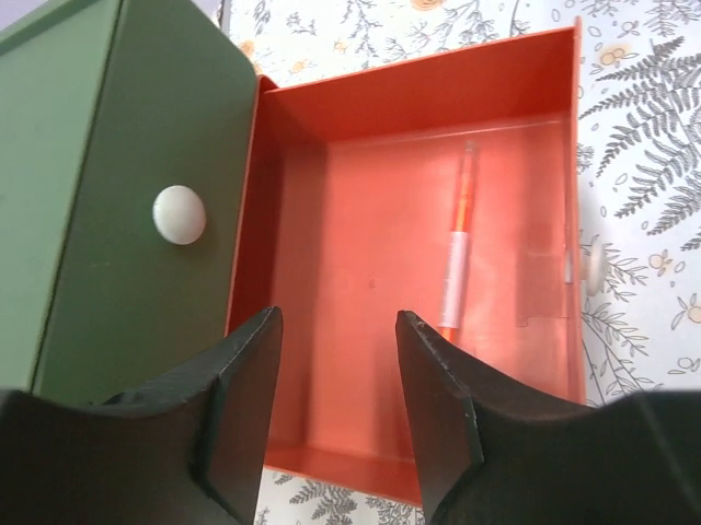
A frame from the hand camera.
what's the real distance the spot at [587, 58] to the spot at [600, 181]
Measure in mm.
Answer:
About 90 mm.
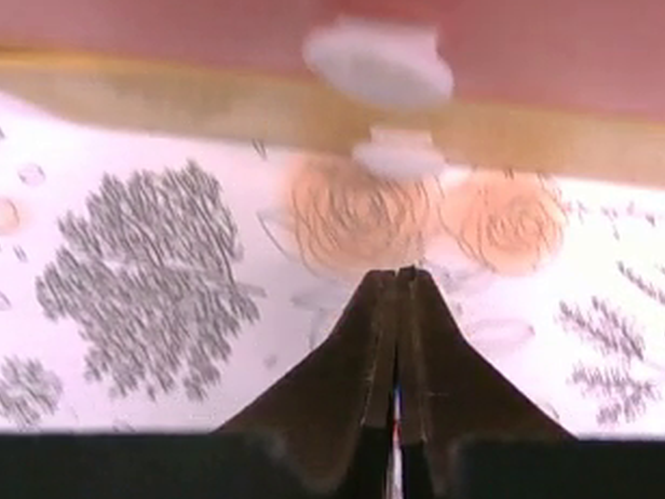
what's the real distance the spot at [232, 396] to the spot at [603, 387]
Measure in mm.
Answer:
About 99 mm.
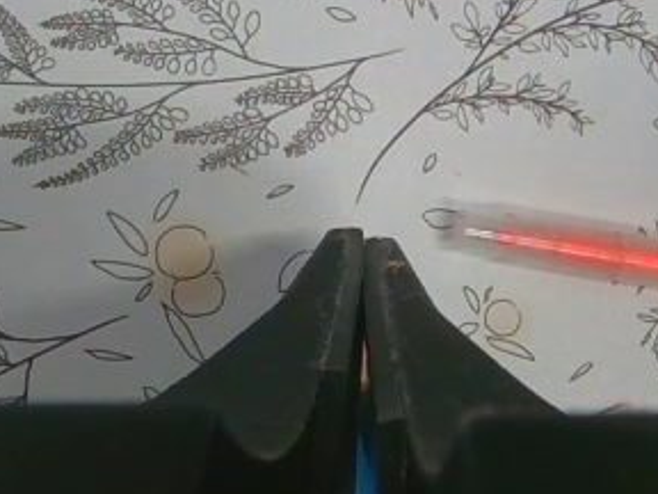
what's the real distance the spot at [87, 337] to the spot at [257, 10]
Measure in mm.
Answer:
About 68 mm.
